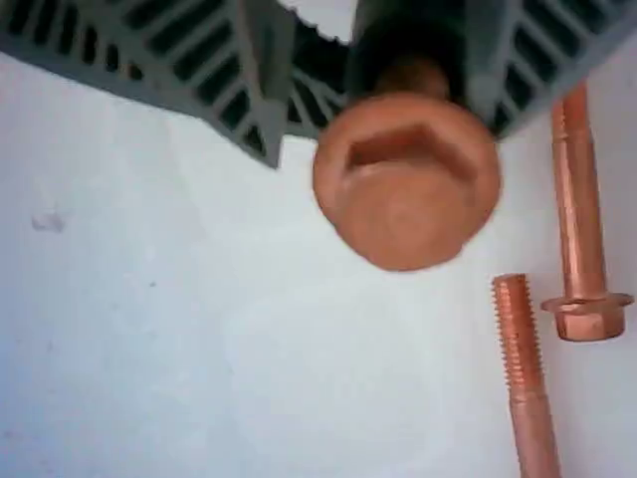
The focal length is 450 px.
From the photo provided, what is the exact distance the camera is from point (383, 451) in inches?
9.22

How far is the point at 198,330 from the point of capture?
0.233m

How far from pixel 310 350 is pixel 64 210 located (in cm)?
14.8

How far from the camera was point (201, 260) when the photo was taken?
0.786 feet

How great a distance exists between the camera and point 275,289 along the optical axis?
0.790ft

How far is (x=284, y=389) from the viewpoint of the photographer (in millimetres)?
232

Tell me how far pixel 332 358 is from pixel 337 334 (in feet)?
0.041

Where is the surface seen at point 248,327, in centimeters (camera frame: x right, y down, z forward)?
(-3.7, 4.6, 23.5)

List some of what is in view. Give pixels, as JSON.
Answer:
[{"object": "bolt", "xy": [406, 184]}]

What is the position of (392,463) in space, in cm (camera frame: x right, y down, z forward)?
(3.9, 11.6, 23.4)

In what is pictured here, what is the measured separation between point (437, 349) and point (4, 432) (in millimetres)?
220

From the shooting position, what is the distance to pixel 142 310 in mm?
231

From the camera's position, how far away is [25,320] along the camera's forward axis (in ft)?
0.734

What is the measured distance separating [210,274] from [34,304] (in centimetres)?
8.7

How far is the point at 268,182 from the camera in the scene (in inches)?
9.95
